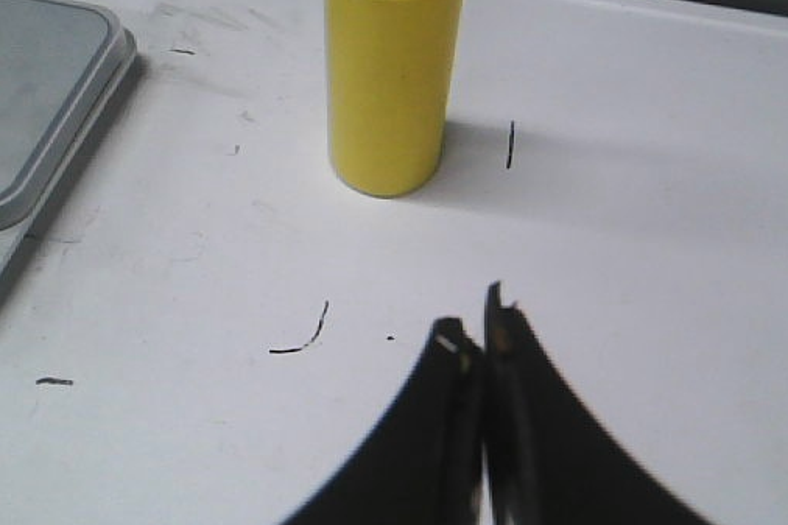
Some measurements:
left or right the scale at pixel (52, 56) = Left
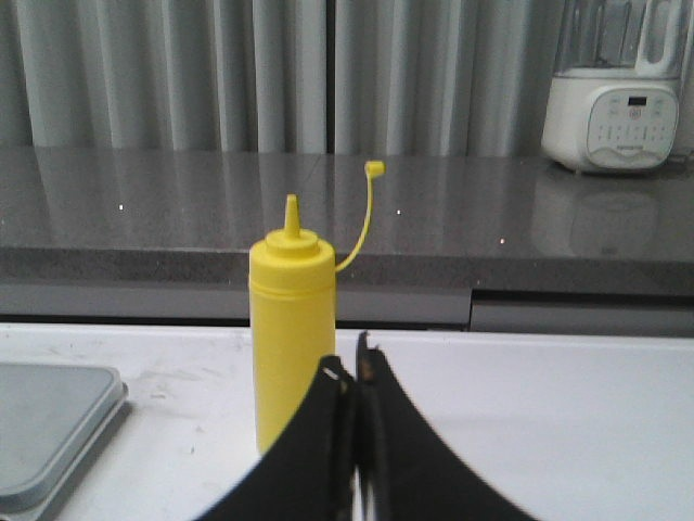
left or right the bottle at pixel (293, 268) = Left
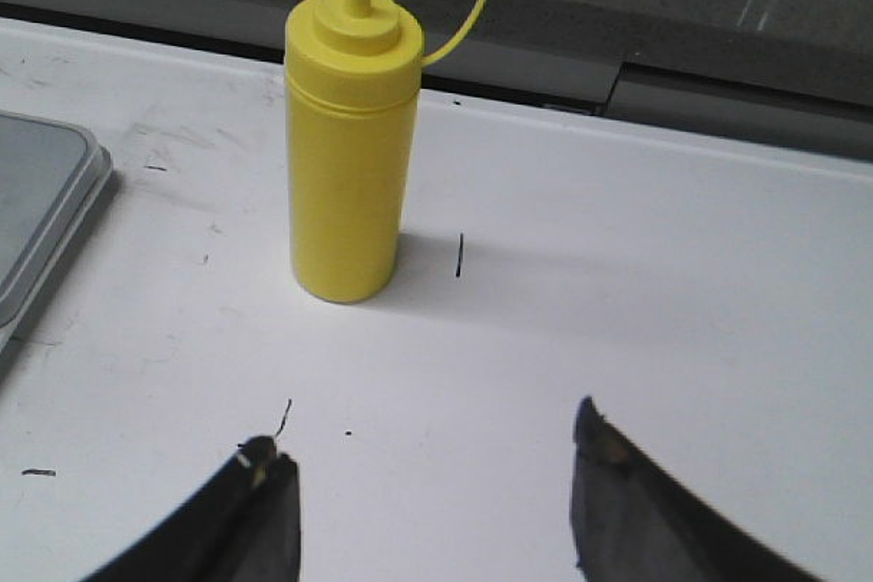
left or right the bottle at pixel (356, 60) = Left
